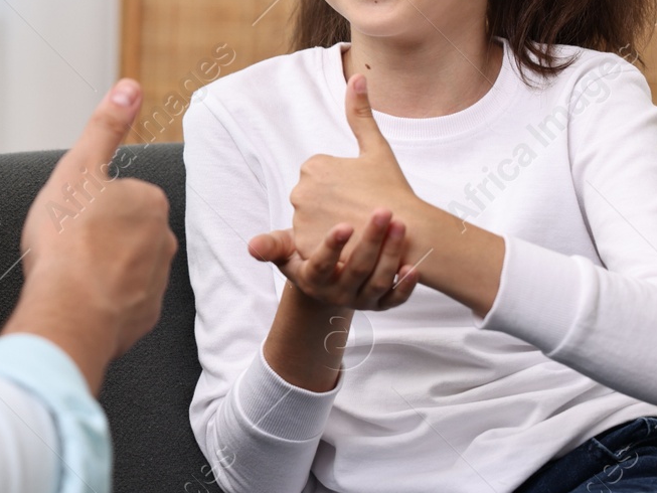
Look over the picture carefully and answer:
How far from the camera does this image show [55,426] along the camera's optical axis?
2.08ft

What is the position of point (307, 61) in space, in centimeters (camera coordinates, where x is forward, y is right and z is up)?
(144, -2, 18)

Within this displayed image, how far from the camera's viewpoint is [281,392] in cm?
117

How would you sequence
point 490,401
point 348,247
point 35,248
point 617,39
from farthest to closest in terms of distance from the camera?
1. point 617,39
2. point 490,401
3. point 348,247
4. point 35,248

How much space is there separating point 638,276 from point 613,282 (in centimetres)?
7

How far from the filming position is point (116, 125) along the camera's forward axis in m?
0.82

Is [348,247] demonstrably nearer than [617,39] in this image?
Yes

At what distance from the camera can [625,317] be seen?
1.15 m

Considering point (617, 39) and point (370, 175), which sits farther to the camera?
point (617, 39)

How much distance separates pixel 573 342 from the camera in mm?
1131

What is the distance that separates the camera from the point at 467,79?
1421 mm

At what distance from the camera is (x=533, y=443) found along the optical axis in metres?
1.23

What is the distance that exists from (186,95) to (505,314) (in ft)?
5.41

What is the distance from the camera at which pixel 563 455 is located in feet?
4.12

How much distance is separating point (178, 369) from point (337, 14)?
1.57 ft

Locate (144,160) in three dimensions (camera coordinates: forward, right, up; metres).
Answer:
(1.37, -0.17, 0.08)

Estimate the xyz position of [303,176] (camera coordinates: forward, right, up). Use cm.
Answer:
(112, -2, 5)

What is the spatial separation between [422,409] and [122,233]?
0.56 m

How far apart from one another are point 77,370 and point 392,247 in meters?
0.42

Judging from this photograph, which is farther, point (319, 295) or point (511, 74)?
point (511, 74)

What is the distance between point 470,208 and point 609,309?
0.76 ft

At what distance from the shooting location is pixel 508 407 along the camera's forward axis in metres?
1.26

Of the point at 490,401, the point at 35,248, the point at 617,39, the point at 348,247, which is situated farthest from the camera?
the point at 617,39
